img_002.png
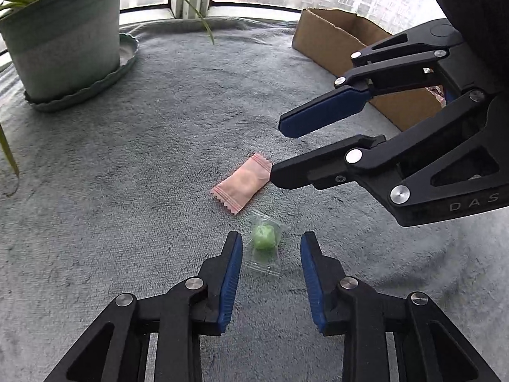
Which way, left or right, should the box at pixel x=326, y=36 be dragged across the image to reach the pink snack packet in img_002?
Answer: left
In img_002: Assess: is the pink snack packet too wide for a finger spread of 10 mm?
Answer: yes
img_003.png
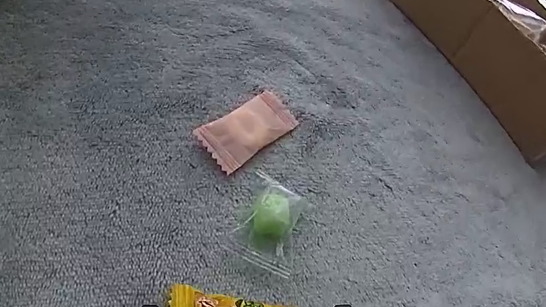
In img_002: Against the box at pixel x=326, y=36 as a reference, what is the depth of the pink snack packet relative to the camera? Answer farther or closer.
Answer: closer
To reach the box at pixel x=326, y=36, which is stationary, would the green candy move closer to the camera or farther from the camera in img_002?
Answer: farther
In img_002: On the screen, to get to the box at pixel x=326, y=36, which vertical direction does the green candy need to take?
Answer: up
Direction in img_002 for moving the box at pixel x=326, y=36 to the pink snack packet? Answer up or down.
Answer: down
